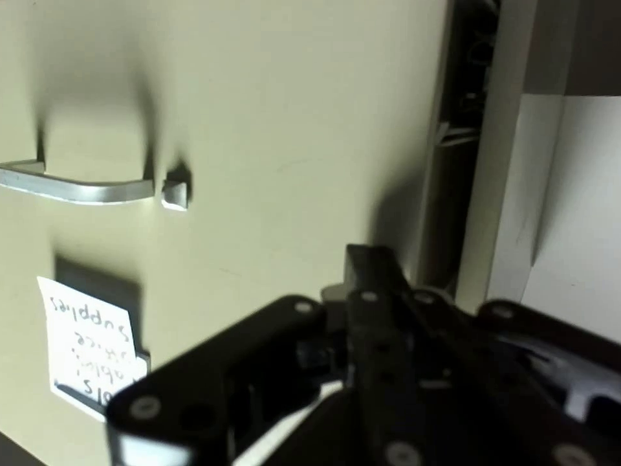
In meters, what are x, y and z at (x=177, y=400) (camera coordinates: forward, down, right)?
(0.086, 0.031, -0.025)

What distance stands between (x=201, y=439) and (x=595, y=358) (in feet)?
0.277

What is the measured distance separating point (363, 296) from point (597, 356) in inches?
2.09

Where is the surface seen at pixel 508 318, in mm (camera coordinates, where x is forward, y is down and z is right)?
(121, 21, 48)

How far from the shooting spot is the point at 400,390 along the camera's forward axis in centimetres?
8.5

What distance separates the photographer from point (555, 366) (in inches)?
4.37

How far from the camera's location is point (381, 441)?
7.2cm

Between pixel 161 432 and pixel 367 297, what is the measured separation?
0.065 meters

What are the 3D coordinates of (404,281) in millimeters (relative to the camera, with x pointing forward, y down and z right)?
(142, 14, 27)

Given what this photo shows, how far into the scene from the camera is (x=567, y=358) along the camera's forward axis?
0.358 ft

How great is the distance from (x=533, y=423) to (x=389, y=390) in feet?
0.074

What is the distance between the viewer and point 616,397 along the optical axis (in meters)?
0.103

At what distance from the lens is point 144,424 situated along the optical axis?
0.080 meters

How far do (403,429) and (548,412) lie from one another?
0.025 metres

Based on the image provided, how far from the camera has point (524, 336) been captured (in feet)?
0.379

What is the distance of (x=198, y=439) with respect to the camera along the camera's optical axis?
0.083m

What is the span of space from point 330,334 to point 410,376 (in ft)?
0.112

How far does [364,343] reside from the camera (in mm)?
100
